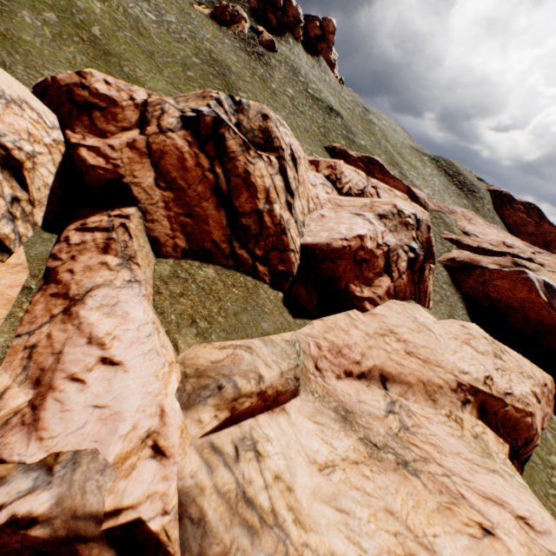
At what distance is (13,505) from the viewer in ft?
20.3

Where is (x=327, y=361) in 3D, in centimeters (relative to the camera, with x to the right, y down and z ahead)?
(279, 469, 1554)

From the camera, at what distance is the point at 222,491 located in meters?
8.25

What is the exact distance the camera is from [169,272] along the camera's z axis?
14.8 metres

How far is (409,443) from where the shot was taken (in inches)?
492

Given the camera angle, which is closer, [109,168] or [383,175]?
[109,168]

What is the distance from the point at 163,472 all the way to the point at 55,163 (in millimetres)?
14329

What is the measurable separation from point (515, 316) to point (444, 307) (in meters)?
10.1

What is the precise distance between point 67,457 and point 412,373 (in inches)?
641

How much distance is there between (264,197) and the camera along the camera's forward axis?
1752 centimetres

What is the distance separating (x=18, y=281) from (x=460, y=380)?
23.3 metres

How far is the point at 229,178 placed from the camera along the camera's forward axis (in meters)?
16.4

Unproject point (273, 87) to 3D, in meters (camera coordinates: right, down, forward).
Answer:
(-0.73, -29.20, 42.56)

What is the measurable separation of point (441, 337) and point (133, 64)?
34.8 meters

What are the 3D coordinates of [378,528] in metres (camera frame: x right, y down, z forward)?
(3.28, 8.18, 9.08)

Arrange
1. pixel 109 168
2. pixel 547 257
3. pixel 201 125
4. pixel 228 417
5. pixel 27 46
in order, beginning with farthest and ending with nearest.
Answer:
pixel 547 257 > pixel 27 46 > pixel 201 125 > pixel 109 168 > pixel 228 417

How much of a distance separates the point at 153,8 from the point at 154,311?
44478 millimetres

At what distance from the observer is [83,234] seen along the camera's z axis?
12969mm

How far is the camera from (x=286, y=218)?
60.8 feet

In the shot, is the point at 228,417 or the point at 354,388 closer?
the point at 228,417

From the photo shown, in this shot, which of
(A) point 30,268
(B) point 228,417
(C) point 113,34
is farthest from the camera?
(C) point 113,34

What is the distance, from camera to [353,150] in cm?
4441

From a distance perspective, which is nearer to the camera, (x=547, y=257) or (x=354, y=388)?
(x=354, y=388)
